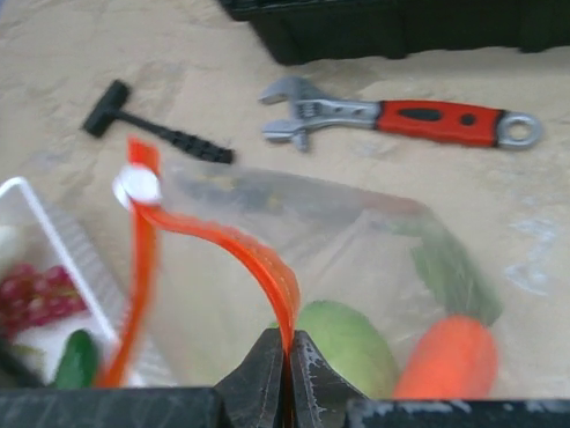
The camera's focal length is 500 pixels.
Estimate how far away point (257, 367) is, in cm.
10.5
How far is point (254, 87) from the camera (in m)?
0.529
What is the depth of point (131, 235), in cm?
51.0
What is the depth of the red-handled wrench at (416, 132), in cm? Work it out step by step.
Physical size ~ 20.4 cm
Opposite edges: (292, 112), (520, 149)
Apparent size = sqrt((520 - 292)**2 + (149 - 112)**2) = 231 px
Distance = focal length * physical size / apparent size = 500 * 20.4 / 231 = 44.2 cm
